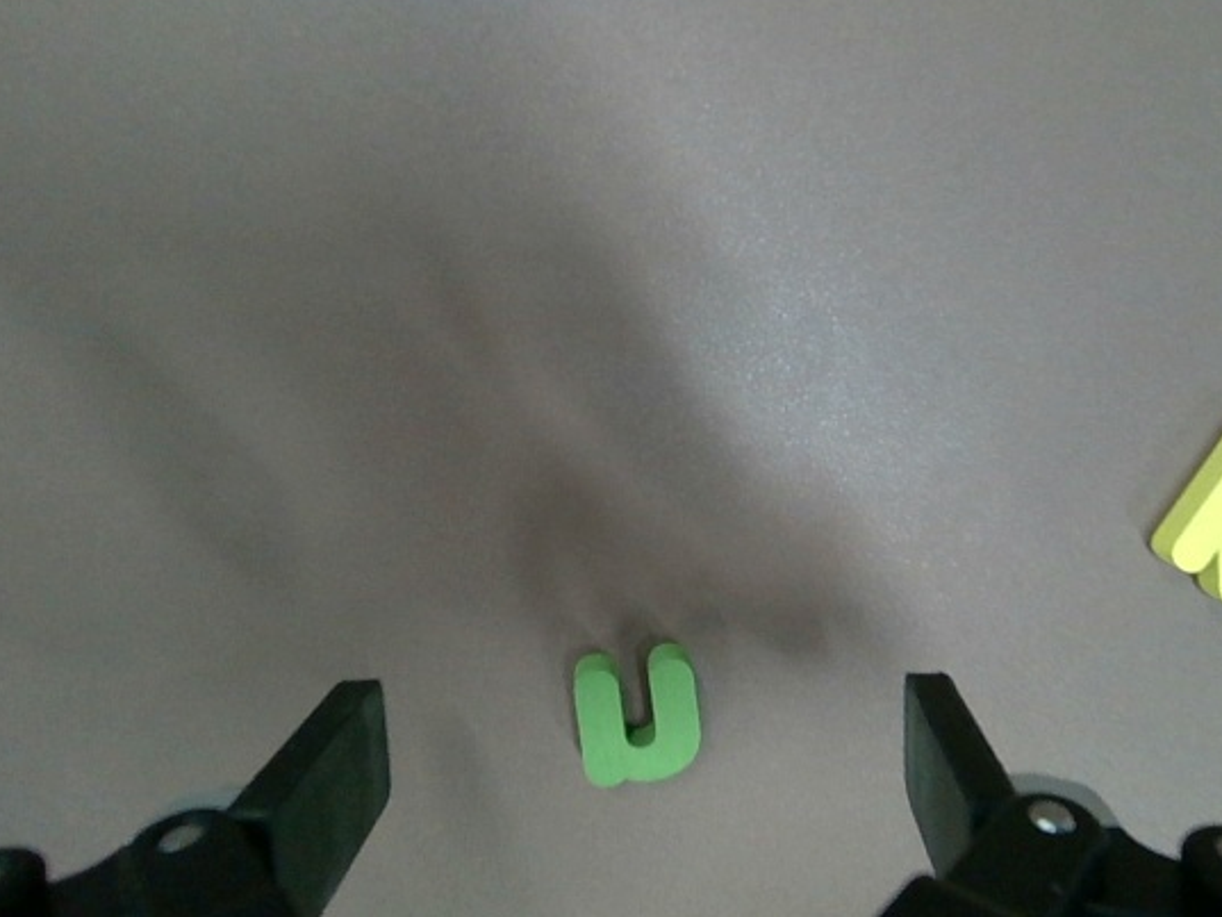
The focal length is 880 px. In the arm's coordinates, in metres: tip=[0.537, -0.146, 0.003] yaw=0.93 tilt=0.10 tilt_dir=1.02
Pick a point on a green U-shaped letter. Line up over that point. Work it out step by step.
Green U-shaped letter: pixel (651, 752)
Where the gripper would land: (646, 685)
Gap right in the image ≈ 0.001 m
Gap up in the image ≈ -0.013 m
Image right, in the arm's axes = (cos(yaw), sin(yaw)) = (cos(0.93), sin(0.93)) = (0.598, 0.802)
Image up, in the arm's axes = (-sin(yaw), cos(yaw)) = (-0.802, 0.598)
Move = gap right × image right + gap up × image up = 0.001 × (0.598, 0.802) + (-0.013) × (-0.802, 0.598) = (0.011, -0.007) m
Target = tip + move = (0.537, -0.146) + (0.011, -0.007) = (0.548, -0.153) m
Length of the move = √(0.011² + (-0.007)²) = 0.013 m
Lined up already (within 0.02 m)? 0.013 < 0.02, so yes
